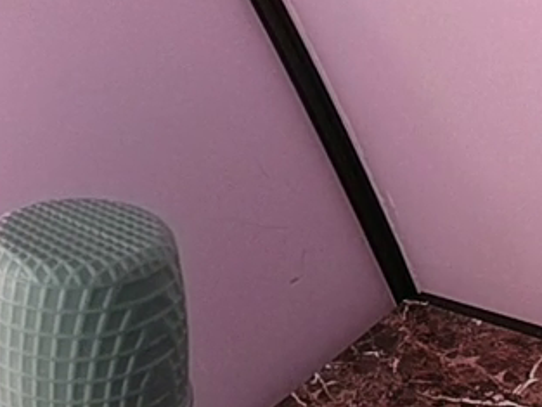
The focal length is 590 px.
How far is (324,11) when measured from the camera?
723mm

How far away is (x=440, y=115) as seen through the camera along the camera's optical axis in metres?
0.653

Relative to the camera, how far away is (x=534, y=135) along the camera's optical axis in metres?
0.551

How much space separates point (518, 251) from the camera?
66.0 centimetres

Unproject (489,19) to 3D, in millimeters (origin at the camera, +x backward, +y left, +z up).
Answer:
(-521, -205, 177)

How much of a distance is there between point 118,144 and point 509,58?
46.3cm

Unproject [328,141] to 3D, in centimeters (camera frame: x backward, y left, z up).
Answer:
(-84.6, -8.2, 8.9)

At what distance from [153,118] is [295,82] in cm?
21.0

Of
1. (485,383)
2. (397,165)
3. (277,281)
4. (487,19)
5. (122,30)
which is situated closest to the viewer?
(487,19)

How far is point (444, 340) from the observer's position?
0.737 metres

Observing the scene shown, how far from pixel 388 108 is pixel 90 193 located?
38.3 centimetres

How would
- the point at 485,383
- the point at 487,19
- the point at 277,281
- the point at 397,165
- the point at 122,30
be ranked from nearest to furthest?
the point at 487,19, the point at 485,383, the point at 122,30, the point at 397,165, the point at 277,281

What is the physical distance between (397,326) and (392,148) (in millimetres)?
252

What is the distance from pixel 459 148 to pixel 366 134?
0.171 metres

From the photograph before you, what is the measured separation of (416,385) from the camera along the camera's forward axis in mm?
681

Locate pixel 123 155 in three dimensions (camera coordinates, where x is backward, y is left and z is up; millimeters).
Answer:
(-724, 183, 62)

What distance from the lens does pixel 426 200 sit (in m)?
0.767

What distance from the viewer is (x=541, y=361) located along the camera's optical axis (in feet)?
2.005

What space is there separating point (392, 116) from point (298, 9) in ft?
0.630

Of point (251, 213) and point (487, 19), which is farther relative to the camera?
point (251, 213)

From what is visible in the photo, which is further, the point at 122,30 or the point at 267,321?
the point at 267,321

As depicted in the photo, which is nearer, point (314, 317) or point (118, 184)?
point (118, 184)

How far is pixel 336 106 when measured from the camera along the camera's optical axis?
0.823m
